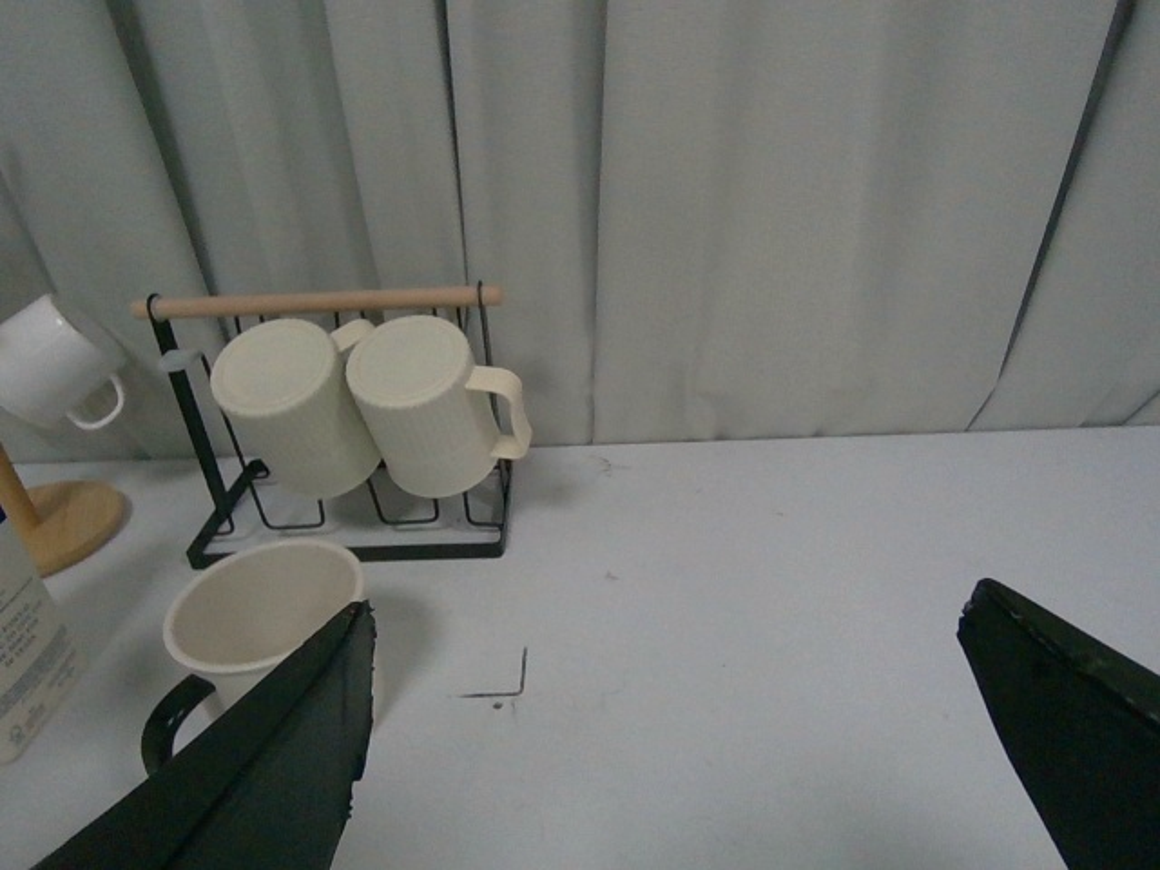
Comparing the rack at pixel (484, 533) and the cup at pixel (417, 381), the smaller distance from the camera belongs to the cup.
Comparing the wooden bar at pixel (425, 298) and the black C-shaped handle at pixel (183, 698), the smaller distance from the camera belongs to the black C-shaped handle.
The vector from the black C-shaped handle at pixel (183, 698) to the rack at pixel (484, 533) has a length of 0.243 m.
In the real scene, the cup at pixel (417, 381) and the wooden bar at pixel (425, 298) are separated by 0.091 m, point to point.
